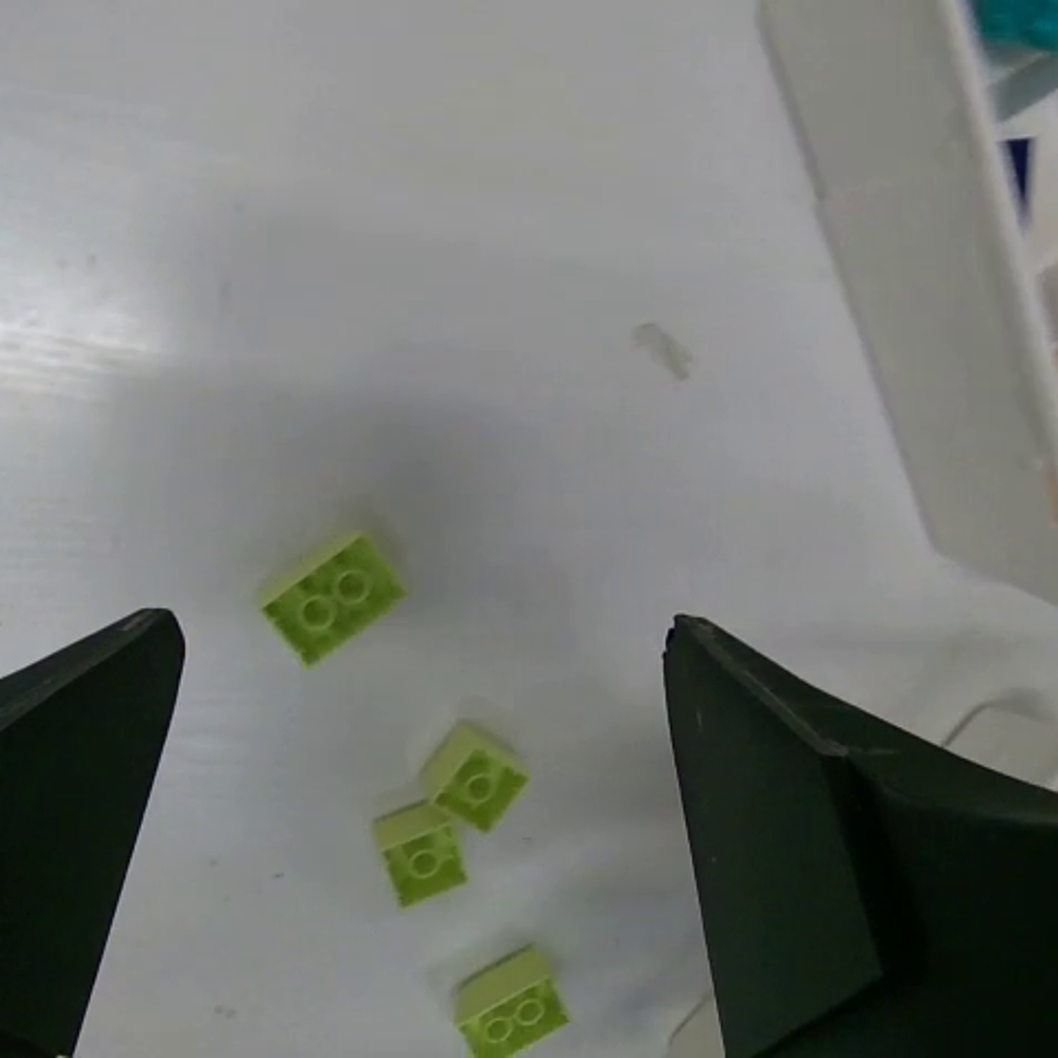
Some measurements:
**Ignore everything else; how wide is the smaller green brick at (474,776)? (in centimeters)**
Looks like 3.8 cm.

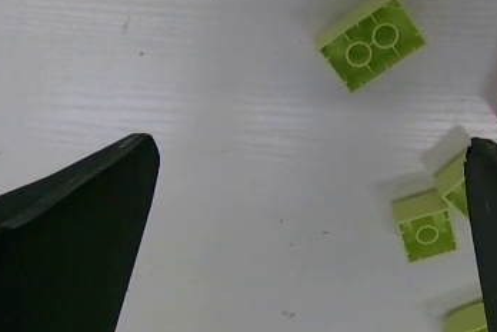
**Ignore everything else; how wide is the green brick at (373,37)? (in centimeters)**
Looks like 4.5 cm.

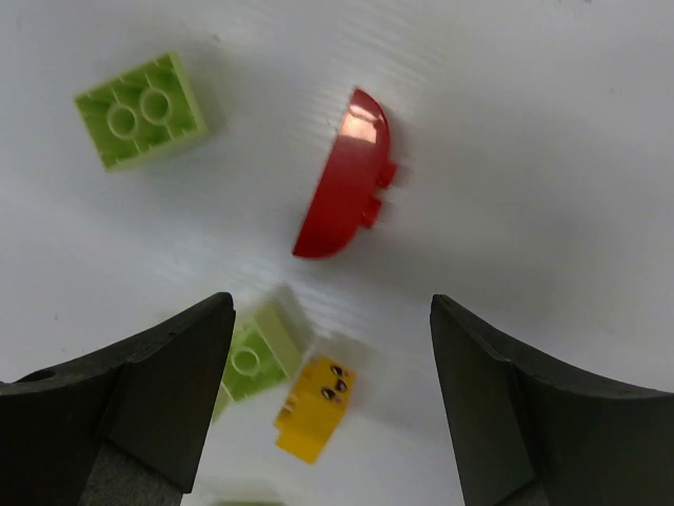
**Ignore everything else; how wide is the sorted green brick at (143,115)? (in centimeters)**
Looks like 3.2 cm.

